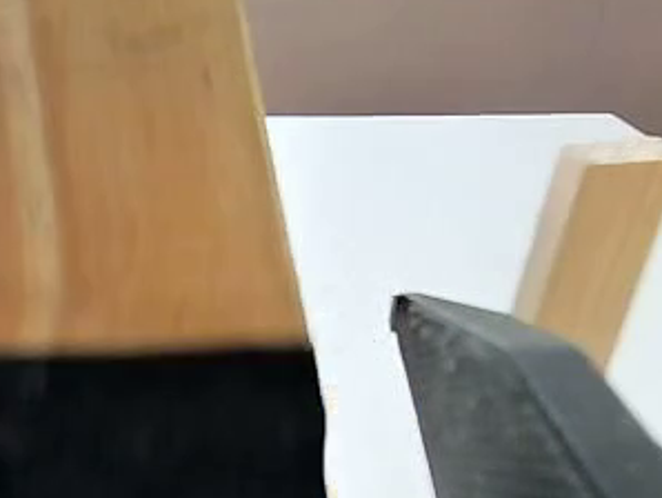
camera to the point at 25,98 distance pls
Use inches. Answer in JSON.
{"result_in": 3.6}

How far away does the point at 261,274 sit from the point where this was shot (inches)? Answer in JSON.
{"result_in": 3.6}

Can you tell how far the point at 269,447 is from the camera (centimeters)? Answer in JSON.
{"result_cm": 8.7}

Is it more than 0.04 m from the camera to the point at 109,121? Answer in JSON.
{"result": true}

